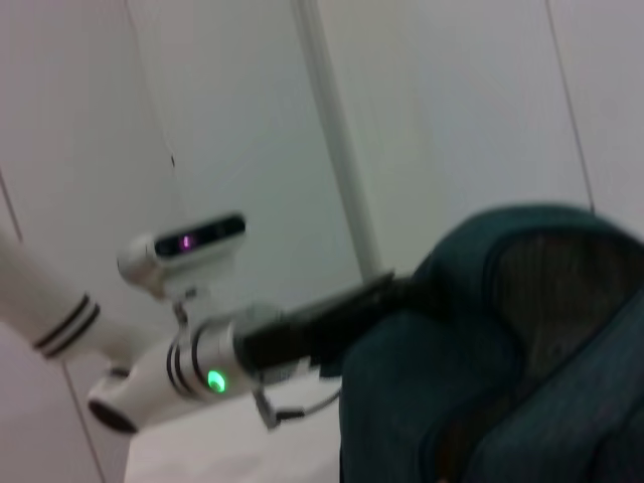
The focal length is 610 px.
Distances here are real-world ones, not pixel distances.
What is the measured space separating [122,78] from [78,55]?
98mm

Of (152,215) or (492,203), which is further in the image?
(152,215)

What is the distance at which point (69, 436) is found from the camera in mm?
1315

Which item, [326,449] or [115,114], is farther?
[115,114]

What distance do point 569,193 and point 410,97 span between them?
0.376 meters

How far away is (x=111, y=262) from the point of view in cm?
134.3

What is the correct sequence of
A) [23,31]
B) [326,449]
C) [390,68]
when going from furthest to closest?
[23,31] → [390,68] → [326,449]

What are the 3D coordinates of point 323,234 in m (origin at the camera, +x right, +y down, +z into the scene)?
(-0.012, -0.020, 1.381)

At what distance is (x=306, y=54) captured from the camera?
134.9cm

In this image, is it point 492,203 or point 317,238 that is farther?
point 317,238

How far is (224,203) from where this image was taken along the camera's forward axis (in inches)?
53.57

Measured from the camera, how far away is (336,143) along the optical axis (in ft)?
4.518

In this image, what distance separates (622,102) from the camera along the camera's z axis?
0.610m

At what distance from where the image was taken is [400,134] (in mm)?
1080

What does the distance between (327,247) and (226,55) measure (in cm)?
47.2

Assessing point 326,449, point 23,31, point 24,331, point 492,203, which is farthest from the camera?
point 23,31

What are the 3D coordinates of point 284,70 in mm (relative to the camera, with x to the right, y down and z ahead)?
(-97, -378, 1334)

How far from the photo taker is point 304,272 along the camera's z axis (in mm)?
1387

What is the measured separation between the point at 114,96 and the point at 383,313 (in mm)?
1167

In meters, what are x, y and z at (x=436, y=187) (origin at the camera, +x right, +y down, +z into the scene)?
(0.179, -0.094, 1.016)

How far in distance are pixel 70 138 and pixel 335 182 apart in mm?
575

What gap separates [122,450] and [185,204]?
554 millimetres

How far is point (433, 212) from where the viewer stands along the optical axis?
3.457 ft
